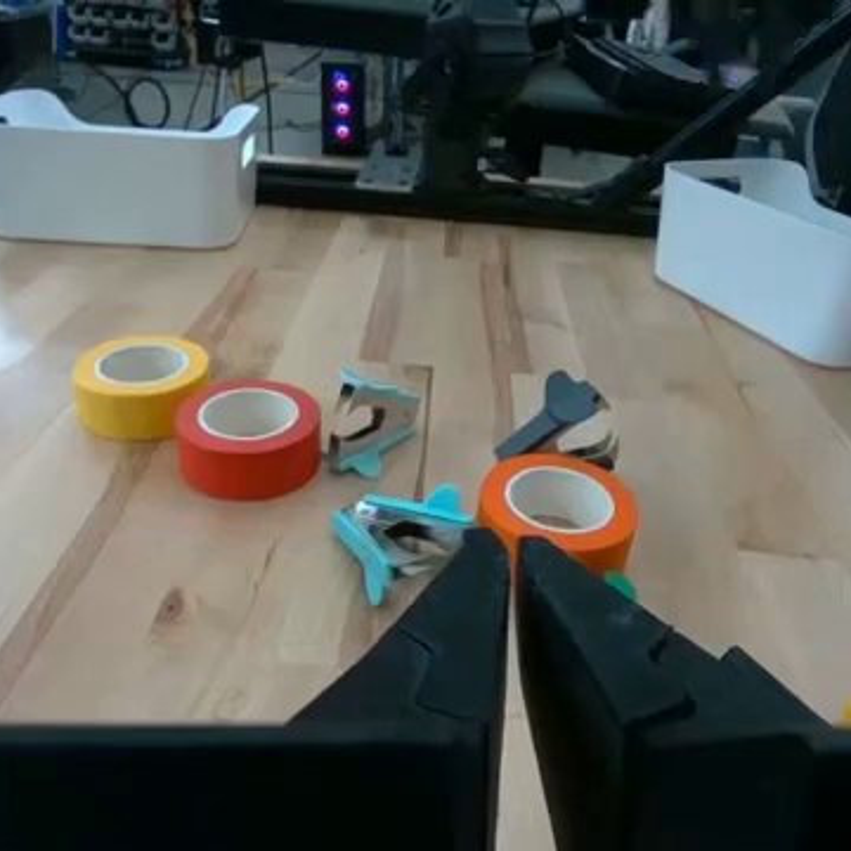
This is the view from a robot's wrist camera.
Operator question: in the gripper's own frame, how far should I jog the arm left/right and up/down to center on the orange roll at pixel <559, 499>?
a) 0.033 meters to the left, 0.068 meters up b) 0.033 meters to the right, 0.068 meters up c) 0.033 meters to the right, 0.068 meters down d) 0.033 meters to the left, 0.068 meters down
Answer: c
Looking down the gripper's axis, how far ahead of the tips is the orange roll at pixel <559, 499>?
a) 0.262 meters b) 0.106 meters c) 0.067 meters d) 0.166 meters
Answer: d
